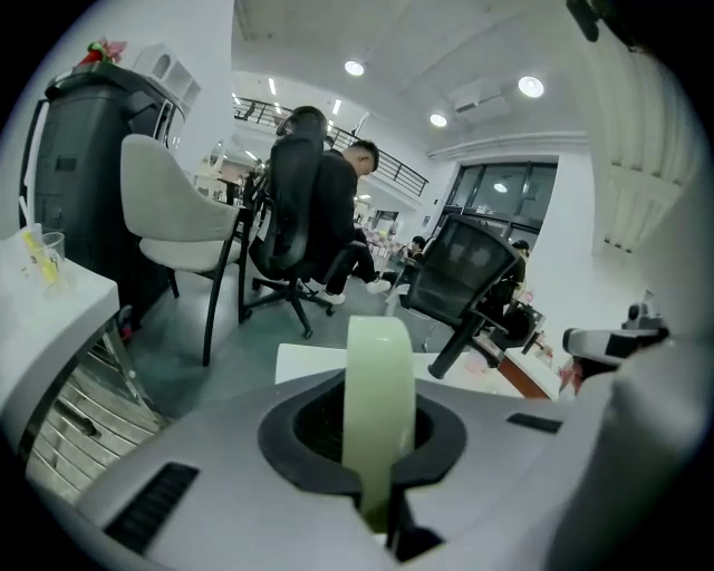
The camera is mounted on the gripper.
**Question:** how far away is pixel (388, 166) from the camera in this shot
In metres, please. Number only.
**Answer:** 5.32

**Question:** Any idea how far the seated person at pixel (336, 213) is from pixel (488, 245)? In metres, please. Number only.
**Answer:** 0.80

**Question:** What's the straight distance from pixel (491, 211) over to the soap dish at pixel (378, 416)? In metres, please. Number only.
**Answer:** 5.68

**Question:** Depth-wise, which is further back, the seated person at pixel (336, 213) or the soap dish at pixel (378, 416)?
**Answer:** seated person

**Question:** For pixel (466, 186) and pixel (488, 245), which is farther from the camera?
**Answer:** pixel (466, 186)

